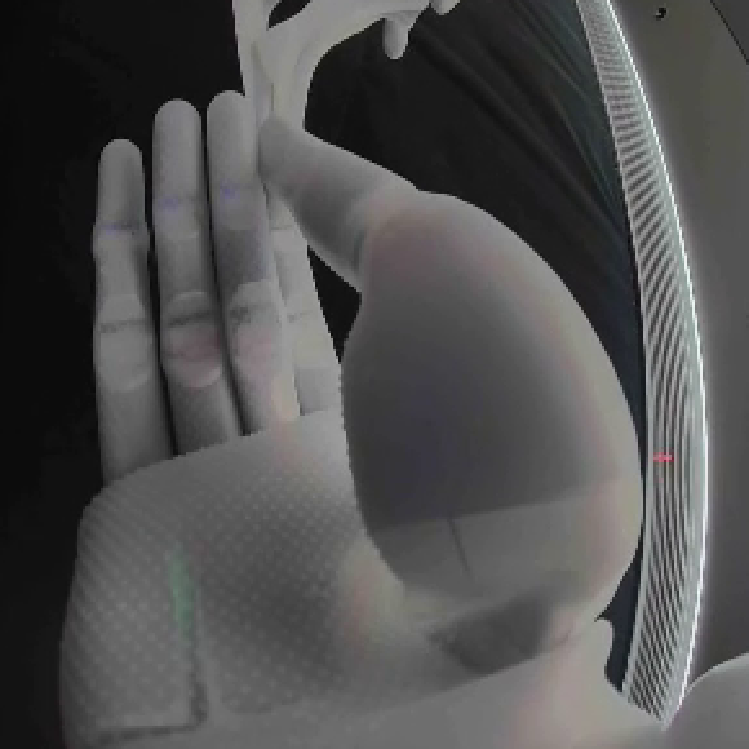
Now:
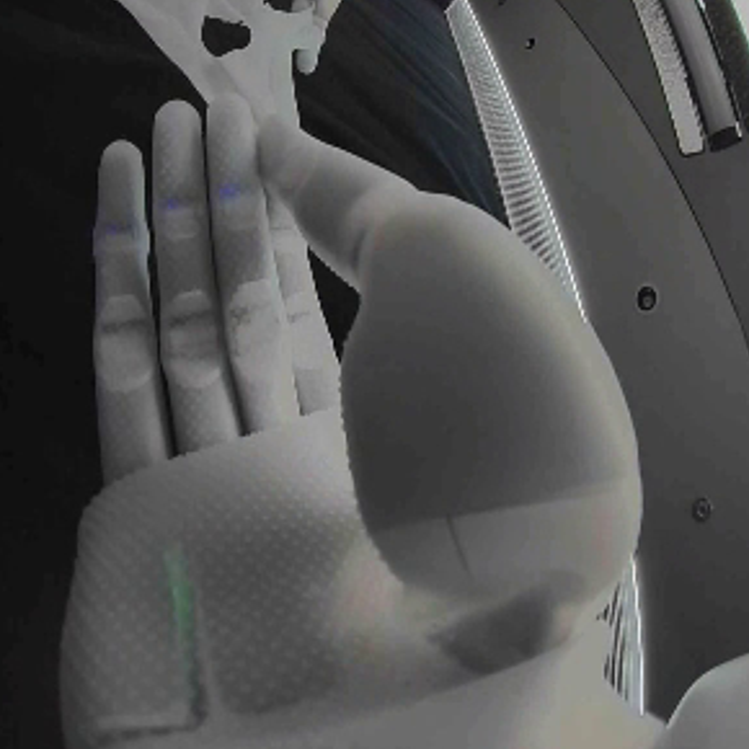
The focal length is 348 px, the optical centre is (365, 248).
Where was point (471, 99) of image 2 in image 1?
[594, 64]
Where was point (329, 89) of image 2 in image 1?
[466, 36]
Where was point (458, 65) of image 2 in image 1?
[581, 26]
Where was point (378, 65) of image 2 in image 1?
[509, 17]
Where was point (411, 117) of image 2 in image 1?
[542, 77]
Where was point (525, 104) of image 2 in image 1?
[652, 80]
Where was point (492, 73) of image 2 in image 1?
[617, 40]
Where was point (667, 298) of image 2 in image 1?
out of view
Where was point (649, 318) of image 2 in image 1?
out of view
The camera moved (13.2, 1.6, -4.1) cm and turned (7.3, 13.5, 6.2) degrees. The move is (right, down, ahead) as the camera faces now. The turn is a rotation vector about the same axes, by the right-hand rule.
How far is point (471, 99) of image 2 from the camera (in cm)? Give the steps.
Match in image 1: (594, 64)
Lens distortion: too large to triangulate
Estimated depth ≈ 201.4 cm
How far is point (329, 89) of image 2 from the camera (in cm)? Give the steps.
Match in image 1: (466, 36)
Lens distortion: too large to triangulate
Estimated depth ≈ 107.2 cm
